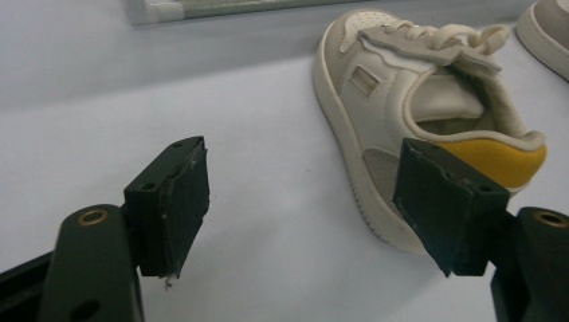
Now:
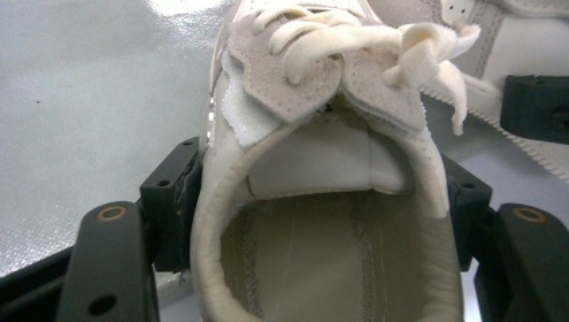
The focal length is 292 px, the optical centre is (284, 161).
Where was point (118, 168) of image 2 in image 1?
out of view
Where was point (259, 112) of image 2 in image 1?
moved
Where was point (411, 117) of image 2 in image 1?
moved
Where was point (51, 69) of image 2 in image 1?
out of view
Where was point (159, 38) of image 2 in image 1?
out of view
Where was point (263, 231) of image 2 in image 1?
out of view
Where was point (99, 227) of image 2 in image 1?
on the gripper
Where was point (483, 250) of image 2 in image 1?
on the gripper
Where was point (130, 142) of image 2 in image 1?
out of view
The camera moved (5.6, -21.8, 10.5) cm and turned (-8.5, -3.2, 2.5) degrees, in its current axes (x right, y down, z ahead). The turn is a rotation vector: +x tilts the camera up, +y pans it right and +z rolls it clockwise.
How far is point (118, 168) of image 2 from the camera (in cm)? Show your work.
In image 1: out of view, so can't triangulate
Depth ~ 13.3 cm
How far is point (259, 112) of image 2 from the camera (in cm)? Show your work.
In image 1: it moved, so can't triangulate
Depth ~ 6.5 cm
